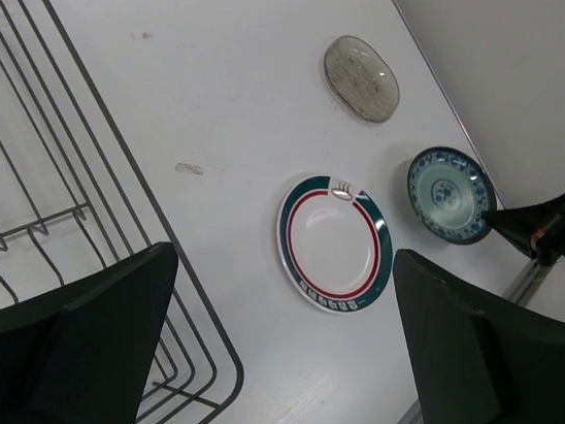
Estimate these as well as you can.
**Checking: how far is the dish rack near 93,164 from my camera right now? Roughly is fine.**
16 inches

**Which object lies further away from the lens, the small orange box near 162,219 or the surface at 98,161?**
I can't find the small orange box in this picture.

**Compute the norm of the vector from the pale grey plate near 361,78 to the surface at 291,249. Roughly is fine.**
13 inches

